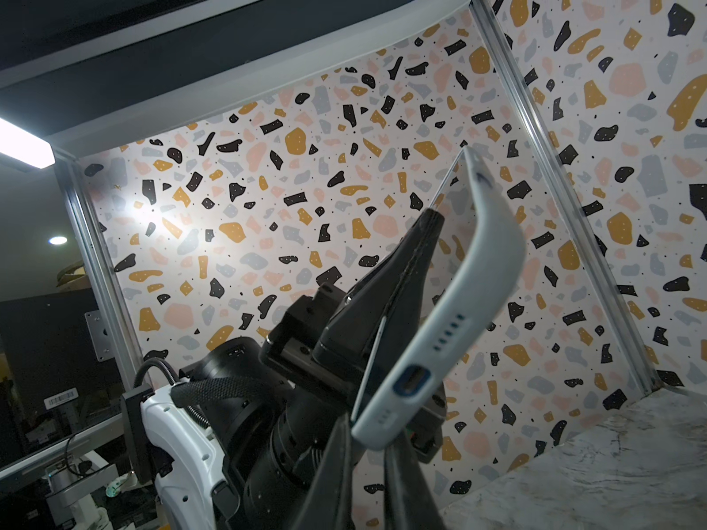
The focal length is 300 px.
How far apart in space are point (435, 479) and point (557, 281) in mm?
504

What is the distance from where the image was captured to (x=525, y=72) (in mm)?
679

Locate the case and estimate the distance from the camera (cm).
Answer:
(456, 298), 5.6 cm

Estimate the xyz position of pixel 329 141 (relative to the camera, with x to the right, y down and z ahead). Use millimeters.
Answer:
(-57, -285, 734)

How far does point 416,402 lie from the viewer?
69 mm

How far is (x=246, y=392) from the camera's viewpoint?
0.654 feet

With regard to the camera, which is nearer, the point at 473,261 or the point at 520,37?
the point at 473,261

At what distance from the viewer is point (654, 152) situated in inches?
19.29

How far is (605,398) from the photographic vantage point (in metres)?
0.653

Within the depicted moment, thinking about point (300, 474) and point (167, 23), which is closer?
point (300, 474)

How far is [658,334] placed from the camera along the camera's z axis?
593mm

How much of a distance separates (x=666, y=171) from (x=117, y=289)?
108.2 centimetres

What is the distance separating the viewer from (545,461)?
55.6 centimetres

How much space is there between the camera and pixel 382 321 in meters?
0.135

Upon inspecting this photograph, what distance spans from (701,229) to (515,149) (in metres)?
0.371

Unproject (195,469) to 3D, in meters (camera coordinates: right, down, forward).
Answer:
(-0.143, 0.174, 0.281)

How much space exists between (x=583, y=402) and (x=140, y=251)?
3.438 feet

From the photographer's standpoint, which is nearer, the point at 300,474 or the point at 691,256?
the point at 300,474
